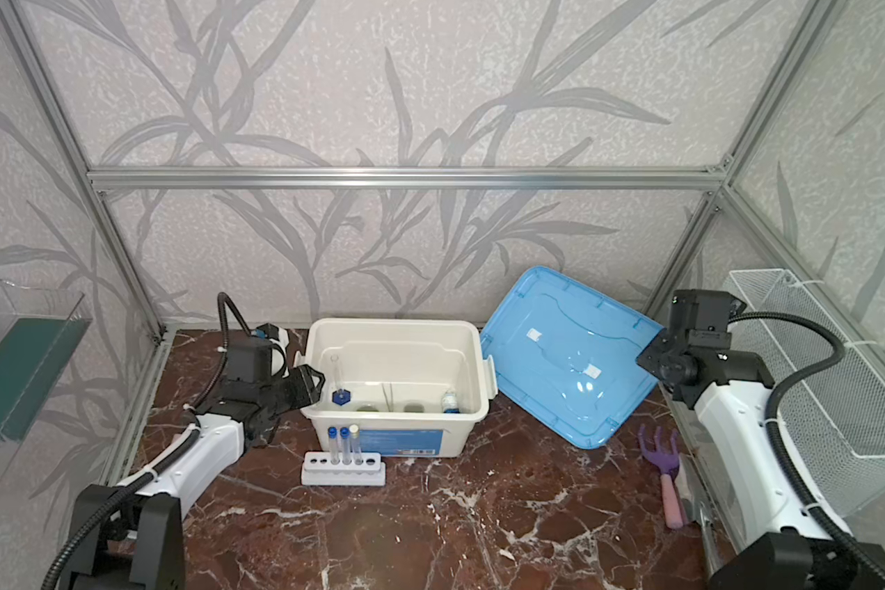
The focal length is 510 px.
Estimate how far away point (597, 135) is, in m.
0.94
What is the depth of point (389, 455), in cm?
100.0
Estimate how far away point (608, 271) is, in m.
1.18
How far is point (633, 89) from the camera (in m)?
0.88
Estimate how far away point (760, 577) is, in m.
0.43
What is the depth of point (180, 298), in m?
1.22
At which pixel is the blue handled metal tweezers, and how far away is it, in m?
(374, 541), 0.908 m
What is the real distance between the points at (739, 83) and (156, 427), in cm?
124.9
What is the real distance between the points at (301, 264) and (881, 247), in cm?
97.9
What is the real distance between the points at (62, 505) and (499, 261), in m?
1.01
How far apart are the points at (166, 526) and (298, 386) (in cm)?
38.9
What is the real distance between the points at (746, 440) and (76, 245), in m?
1.10
